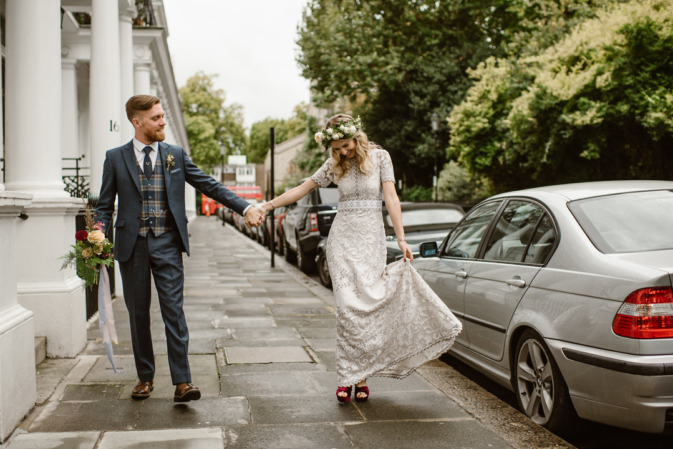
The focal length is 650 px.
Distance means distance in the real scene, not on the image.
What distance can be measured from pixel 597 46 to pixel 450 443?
54.5 ft

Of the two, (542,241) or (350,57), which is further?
(350,57)

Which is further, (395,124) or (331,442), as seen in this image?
(395,124)

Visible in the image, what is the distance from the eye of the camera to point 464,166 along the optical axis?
2810cm

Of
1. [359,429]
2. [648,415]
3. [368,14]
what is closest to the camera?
[648,415]

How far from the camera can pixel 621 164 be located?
2029 centimetres

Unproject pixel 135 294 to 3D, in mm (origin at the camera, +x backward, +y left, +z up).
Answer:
(-4227, 1318, -455)

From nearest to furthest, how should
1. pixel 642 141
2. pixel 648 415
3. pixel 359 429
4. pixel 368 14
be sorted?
1. pixel 648 415
2. pixel 359 429
3. pixel 642 141
4. pixel 368 14

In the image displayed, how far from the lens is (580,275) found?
3578 millimetres

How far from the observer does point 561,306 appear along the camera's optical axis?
3.66 metres

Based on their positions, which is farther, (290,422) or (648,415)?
(290,422)

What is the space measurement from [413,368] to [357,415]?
0.54 meters

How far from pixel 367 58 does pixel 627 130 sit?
1272 cm

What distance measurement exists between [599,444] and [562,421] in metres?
0.42

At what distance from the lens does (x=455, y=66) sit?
30.7m

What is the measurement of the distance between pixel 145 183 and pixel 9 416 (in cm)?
156

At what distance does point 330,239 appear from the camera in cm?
452

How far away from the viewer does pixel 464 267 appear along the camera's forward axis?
511 cm

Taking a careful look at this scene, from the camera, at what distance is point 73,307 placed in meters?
5.53

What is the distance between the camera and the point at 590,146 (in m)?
18.3

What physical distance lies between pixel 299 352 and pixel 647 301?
134 inches

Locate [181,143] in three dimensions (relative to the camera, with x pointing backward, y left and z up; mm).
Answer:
(-39296, 9460, 4919)

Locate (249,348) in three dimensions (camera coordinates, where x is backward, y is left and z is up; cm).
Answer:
(-606, 82, -116)
